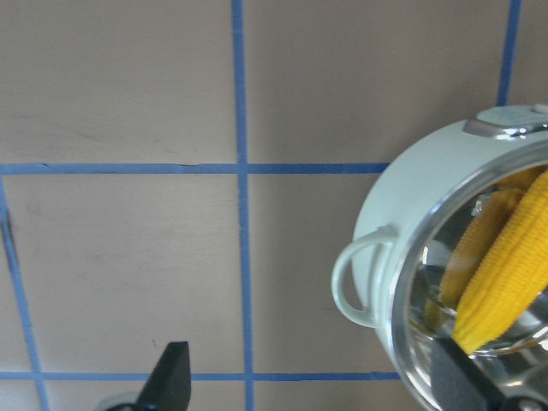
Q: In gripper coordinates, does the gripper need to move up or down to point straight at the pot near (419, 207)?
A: Up
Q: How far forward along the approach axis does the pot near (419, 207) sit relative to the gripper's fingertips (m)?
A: 0.114 meters
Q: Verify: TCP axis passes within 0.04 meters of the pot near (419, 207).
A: No
